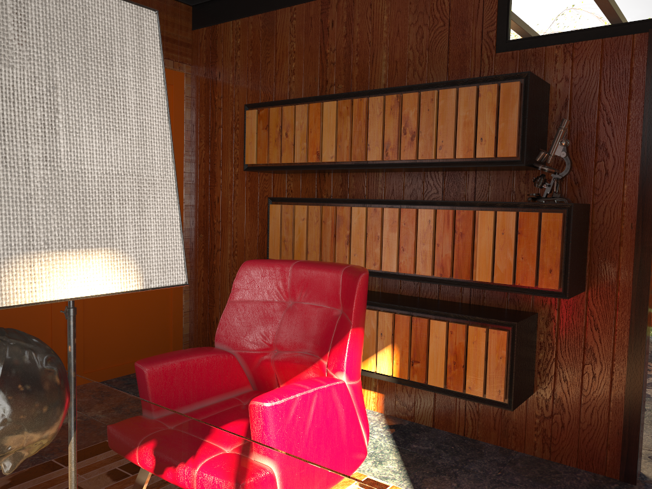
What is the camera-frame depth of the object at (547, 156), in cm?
240.1
